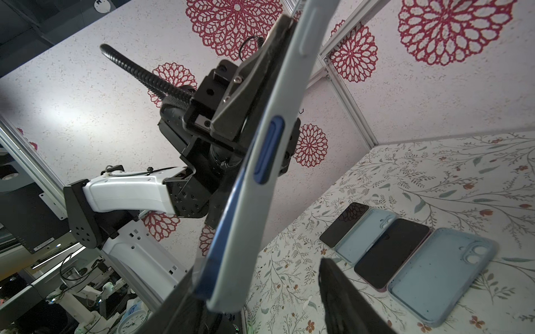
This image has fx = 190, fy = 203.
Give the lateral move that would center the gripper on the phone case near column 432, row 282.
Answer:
25.0 cm to the right, roughly.
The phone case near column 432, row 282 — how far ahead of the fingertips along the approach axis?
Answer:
Estimated 11.7 cm.
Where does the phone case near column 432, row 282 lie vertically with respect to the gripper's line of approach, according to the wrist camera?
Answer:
18.8 cm down relative to the gripper axis.
